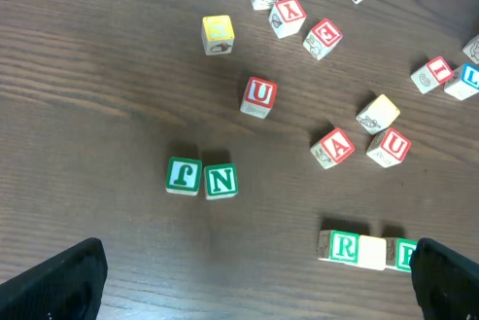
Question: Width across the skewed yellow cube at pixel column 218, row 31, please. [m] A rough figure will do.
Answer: Around 0.03 metres across.

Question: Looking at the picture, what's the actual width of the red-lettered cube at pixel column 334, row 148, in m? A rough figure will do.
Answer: Best guess: 0.04 metres.

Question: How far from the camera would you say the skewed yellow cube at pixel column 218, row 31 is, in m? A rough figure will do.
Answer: I'd estimate 0.34 metres.

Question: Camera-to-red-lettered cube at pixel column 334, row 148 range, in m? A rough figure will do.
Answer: Estimated at 0.33 metres.

